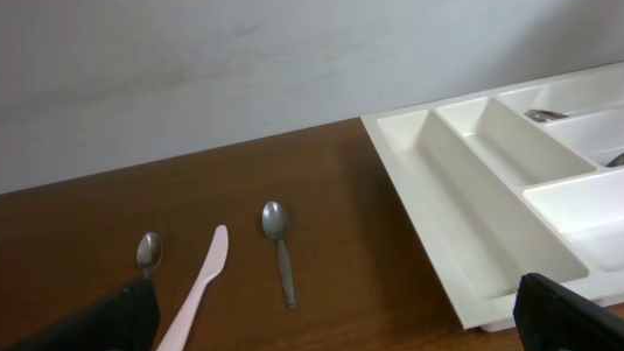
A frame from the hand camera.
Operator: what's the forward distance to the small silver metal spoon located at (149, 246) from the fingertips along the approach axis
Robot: approx. 250 mm
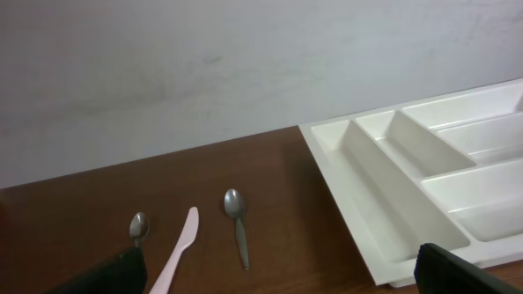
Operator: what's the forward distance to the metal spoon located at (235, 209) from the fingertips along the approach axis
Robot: approx. 249 mm
